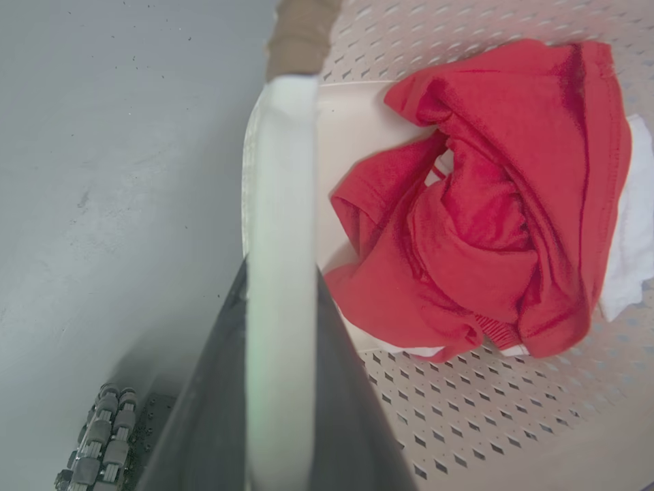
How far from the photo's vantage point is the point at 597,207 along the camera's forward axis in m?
0.20

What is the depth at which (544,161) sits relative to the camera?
0.643 feet

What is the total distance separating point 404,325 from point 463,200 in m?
0.09

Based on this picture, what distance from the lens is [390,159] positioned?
0.24m

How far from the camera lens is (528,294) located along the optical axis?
22.4 centimetres

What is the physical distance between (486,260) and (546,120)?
0.09 meters

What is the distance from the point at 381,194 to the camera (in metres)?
0.24

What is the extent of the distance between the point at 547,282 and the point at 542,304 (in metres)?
0.01

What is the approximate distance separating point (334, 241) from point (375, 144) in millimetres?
78

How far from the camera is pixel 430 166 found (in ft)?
0.78

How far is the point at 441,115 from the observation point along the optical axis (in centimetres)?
20.8

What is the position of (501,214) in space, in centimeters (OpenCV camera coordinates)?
(10.3, -1.9, 21.0)

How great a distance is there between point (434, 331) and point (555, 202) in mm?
105

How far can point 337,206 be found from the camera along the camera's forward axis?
9.86 inches

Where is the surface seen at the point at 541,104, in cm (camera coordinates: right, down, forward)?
(12.3, -8.1, 20.0)

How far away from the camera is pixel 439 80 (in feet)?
0.66

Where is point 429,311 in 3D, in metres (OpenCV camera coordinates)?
(0.067, 0.044, 0.232)
